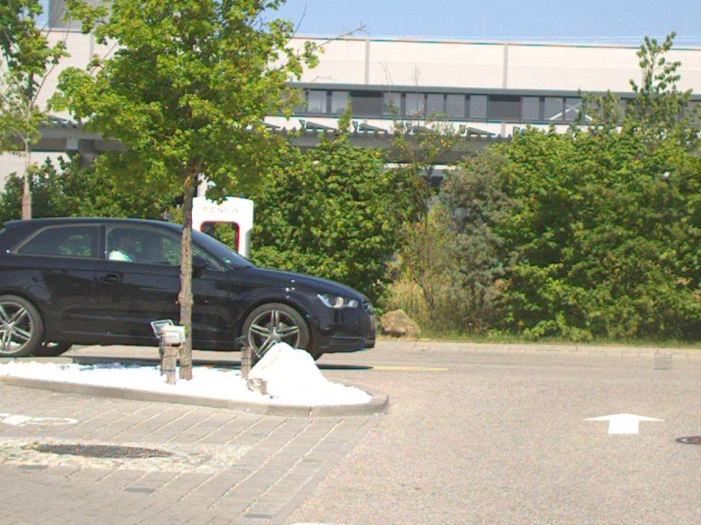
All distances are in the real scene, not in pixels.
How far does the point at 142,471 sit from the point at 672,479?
315cm

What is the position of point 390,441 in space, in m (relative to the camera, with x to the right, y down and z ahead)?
(0.26, 1.19, 17.86)

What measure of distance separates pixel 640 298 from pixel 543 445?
17826 millimetres

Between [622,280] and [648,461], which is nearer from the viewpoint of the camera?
[648,461]

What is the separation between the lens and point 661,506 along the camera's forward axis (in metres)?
14.5

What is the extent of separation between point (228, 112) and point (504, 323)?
15.2 meters

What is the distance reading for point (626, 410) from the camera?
20088mm

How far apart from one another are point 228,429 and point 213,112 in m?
4.00

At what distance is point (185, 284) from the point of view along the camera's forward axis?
25.7 metres

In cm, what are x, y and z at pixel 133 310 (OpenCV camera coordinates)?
(-209, 46, 2572)

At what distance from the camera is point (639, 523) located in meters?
13.9

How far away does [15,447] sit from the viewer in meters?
16.8

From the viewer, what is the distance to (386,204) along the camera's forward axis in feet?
118

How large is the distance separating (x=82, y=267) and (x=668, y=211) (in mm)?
11393

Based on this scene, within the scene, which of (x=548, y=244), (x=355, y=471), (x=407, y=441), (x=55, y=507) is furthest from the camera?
(x=548, y=244)

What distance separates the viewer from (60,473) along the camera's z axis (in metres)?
15.6

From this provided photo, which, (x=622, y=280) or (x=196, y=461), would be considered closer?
(x=196, y=461)

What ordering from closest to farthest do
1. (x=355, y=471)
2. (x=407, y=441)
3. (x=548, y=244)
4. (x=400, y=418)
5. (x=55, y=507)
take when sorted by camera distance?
(x=55, y=507) → (x=355, y=471) → (x=407, y=441) → (x=400, y=418) → (x=548, y=244)

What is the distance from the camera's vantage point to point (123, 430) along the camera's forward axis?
60.3ft

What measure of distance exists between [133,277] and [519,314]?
1230 cm

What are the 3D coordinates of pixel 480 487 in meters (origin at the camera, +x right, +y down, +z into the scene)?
(0.75, 1.29, 15.35)

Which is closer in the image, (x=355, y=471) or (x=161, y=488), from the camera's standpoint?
(x=161, y=488)

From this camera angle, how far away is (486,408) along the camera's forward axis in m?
20.1
